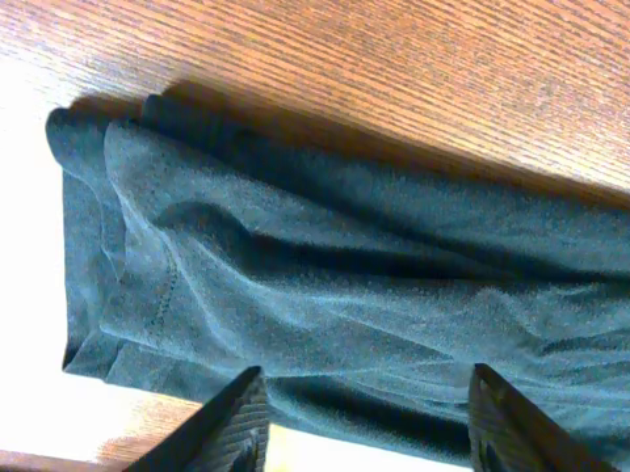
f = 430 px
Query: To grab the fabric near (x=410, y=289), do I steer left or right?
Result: Right, as far as I can tell.
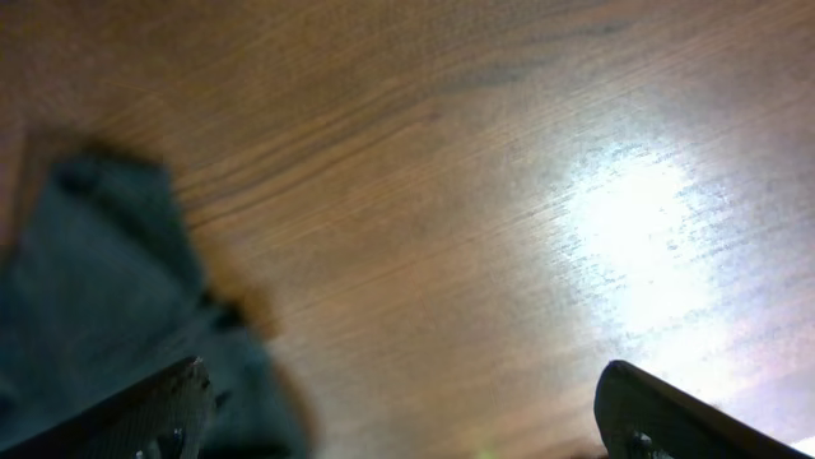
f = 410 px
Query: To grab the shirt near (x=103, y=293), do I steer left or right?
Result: Left, as far as I can tell.
